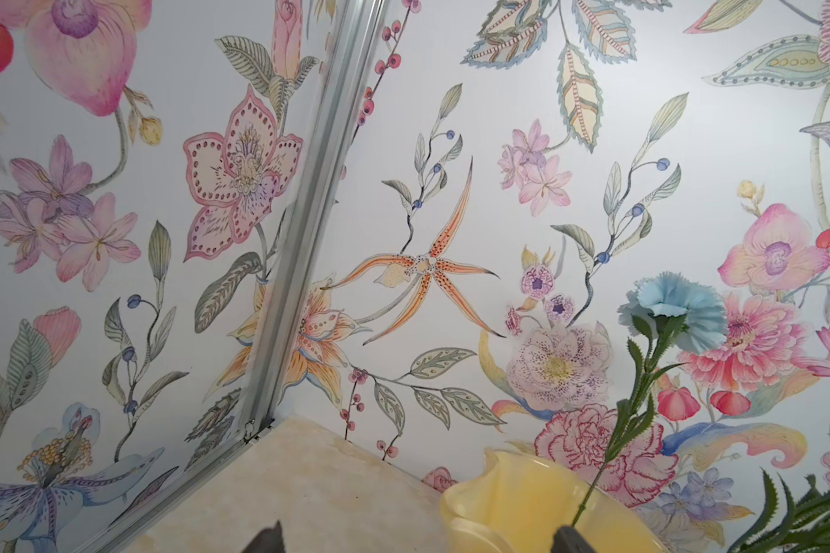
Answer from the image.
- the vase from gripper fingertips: 10.8cm
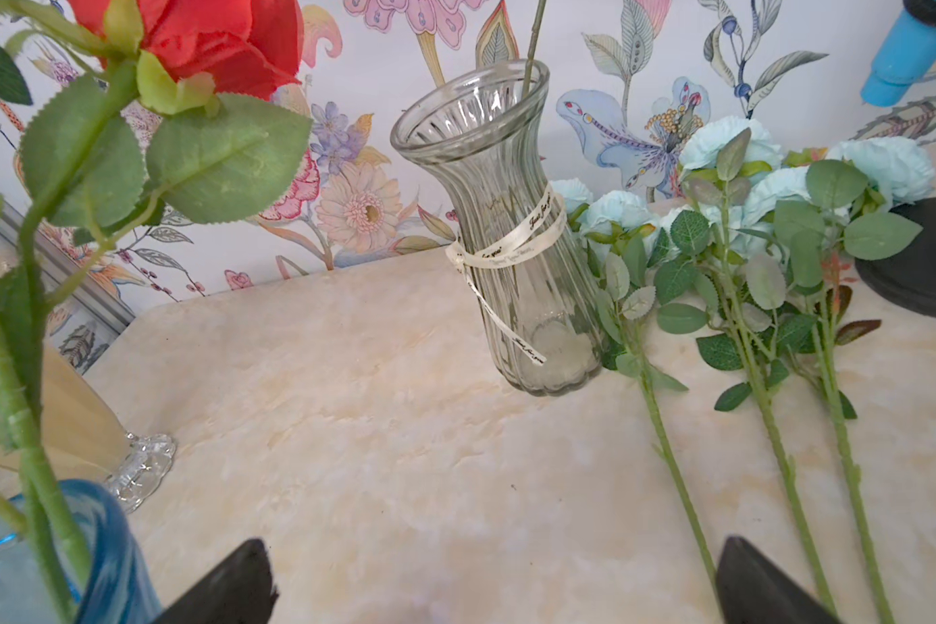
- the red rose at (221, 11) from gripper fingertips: 18.6cm
